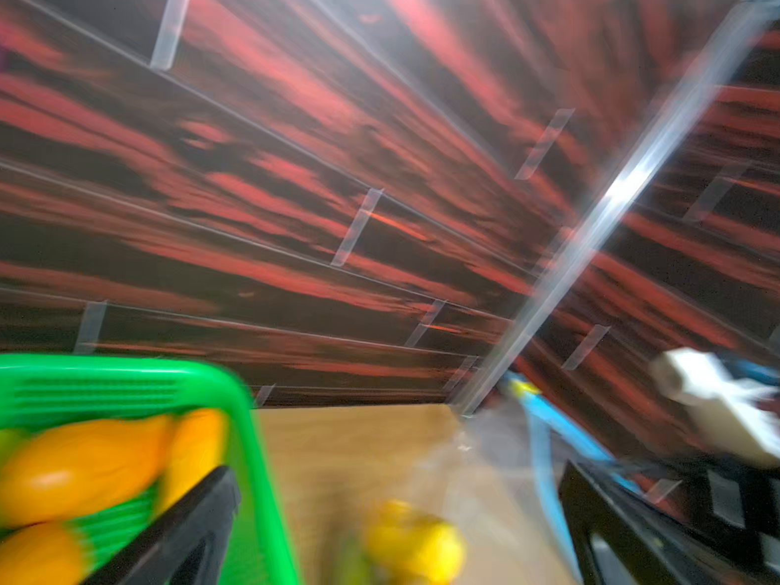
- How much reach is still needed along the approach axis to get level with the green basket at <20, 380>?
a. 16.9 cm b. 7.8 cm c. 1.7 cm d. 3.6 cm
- a. 16.9 cm
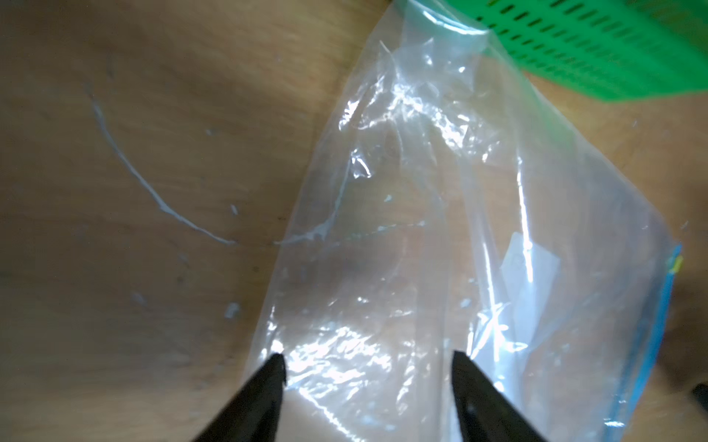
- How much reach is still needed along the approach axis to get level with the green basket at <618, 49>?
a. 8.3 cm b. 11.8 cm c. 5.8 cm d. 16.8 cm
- a. 8.3 cm
